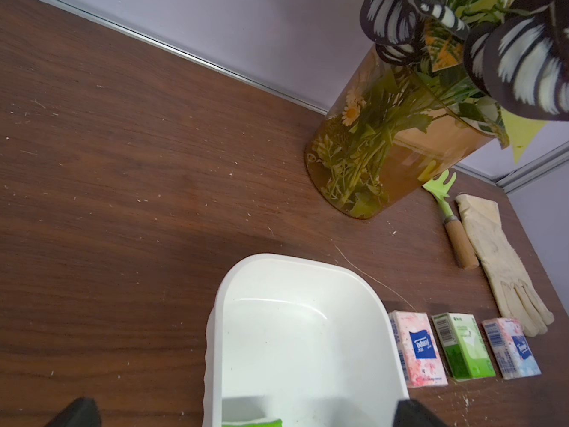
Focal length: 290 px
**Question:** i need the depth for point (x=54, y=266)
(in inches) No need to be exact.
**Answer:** It's about 8 inches away.

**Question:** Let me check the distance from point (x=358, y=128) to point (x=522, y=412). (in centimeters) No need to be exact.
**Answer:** Just about 43 centimeters.

